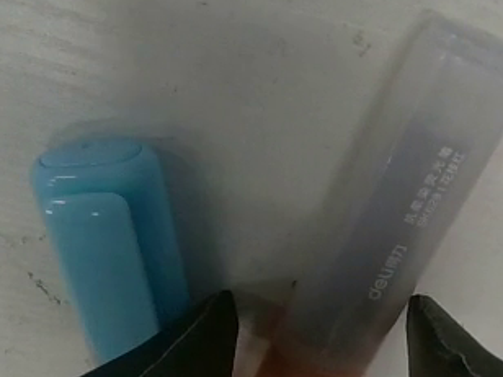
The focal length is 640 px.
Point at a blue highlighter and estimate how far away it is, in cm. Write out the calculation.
Position in the image: (102, 195)
Opposite edges: (58, 261), (173, 224)
Span in the image = √((173 - 58)² + (261 - 224)²) = 121 px
Actual span ≈ 2.2 cm
Depth = focal length × actual span / span in the image = 640 × 2.2 / 121 = 11.6 cm
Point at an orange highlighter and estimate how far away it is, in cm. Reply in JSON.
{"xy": [461, 84], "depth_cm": 12.5}
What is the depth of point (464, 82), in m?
0.125
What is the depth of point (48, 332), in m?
0.146
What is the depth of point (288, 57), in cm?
11.8
